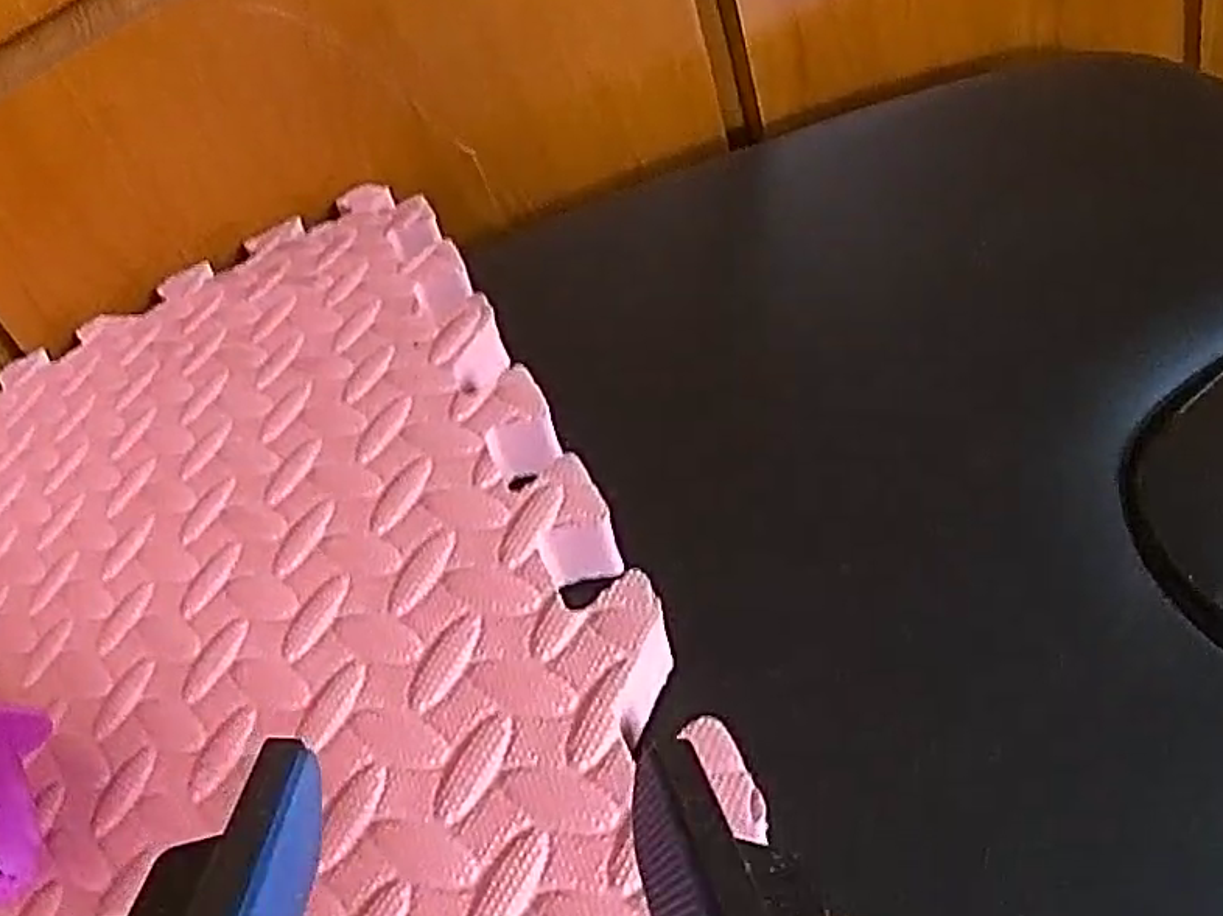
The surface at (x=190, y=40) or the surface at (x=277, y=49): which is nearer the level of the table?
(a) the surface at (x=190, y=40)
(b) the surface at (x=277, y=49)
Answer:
(b) the surface at (x=277, y=49)
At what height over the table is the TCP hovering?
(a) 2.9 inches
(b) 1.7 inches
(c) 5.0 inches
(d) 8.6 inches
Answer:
(a) 2.9 inches
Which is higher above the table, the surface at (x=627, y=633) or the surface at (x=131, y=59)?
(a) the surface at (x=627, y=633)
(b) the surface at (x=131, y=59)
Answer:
(b) the surface at (x=131, y=59)
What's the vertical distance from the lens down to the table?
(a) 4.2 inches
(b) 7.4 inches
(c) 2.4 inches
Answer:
(b) 7.4 inches
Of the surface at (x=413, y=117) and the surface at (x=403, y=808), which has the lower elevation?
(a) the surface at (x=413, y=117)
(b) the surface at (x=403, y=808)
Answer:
(b) the surface at (x=403, y=808)
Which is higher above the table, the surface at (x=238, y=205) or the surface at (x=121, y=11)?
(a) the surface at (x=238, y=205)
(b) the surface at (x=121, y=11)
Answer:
(b) the surface at (x=121, y=11)
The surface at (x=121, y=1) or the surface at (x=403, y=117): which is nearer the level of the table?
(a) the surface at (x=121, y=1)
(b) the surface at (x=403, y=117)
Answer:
(b) the surface at (x=403, y=117)
